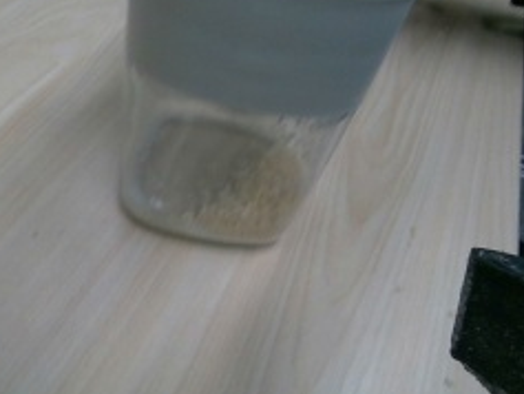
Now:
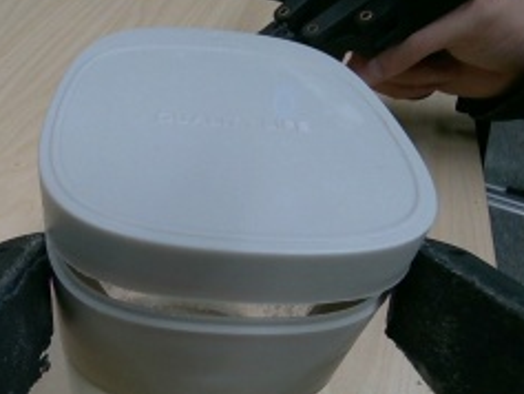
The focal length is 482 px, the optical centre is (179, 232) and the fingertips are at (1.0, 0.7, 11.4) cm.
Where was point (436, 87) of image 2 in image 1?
out of view
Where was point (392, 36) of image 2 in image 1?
out of view
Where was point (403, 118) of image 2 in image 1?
[452, 8]
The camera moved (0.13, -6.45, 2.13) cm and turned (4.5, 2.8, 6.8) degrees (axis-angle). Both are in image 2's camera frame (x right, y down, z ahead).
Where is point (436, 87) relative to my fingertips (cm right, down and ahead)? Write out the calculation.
In image 1: out of view, so can't triangulate
Depth ≈ 27.3 cm
Right of the camera ≈ 14.7 cm
Down from the camera ≈ -8.3 cm
From the fingertips = (right, down, depth) − fingertips = (14.7, -8.3, 27.3) − (1.0, 0.7, 11.4) = (13.7, -9.0, 15.9) cm
Between the fingers? no
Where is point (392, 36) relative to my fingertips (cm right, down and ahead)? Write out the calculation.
In image 1: out of view, so can't triangulate
Depth ≈ 22.6 cm
Right of the camera ≈ 10.1 cm
Down from the camera ≈ -9.3 cm
From the fingertips = (right, down, depth) − fingertips = (10.1, -9.3, 22.6) − (1.0, 0.7, 11.4) = (9.1, -10.0, 11.2) cm
Between the fingers? no
